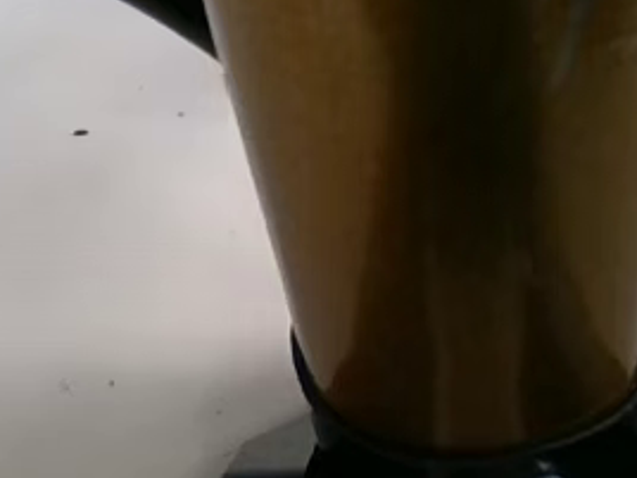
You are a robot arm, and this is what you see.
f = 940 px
Operator: I need to know: is the point at (445, 431) over 4 centimetres from the camera?
Robot: yes
Operator: camera to the point at (3, 410) longer than camera to the point at (288, 151)?
Robot: yes
Operator: I'd like to know the distance between the point at (288, 151) and the point at (519, 300).
Robot: around 1.8 centimetres
Operator: depth of the point at (319, 329)
Robot: around 6.7 centimetres
Operator: From where this photo was taken, how far away is the point at (585, 279)?
Robot: around 6.0 centimetres
